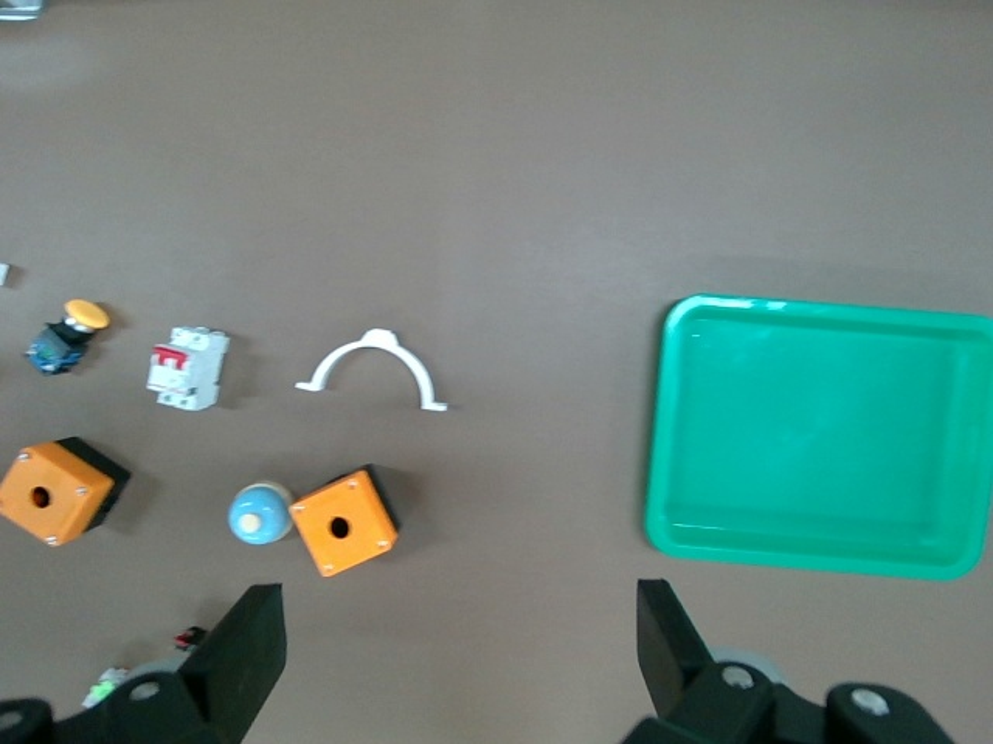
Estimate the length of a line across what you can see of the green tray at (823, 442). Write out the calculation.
Real span ≈ 26.3 cm
Edges: (813, 567), (835, 305)
Span in the image = √((835 − 813)² + (567 − 305)²) = 263 px
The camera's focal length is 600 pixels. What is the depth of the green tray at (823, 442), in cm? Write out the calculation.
Depth = focal length × real span / span in the image = 600 × 26.3 / 263 = 60.0 cm
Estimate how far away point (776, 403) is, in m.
0.61
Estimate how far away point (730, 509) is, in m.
0.62
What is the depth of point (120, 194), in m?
0.62
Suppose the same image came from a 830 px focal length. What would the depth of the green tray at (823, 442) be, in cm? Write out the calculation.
Depth = focal length × real span / span in the image = 830 × 26.3 / 263 = 83.0 cm
